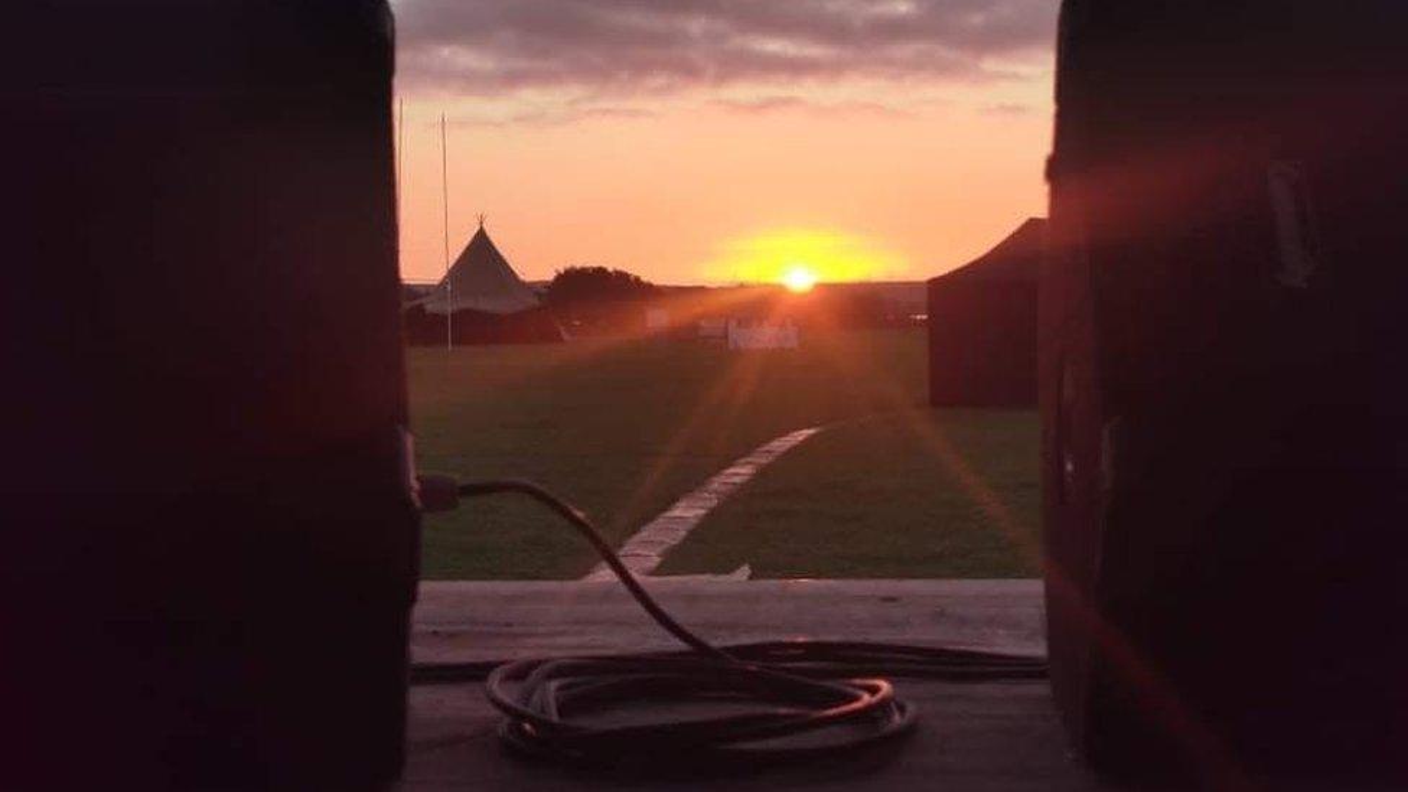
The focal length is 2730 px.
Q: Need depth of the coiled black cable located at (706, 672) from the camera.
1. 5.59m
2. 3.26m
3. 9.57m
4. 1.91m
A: 2. 3.26m
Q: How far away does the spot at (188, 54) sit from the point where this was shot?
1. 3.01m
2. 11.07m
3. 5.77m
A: 1. 3.01m
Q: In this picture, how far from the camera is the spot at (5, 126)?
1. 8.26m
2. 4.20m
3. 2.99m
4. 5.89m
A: 3. 2.99m
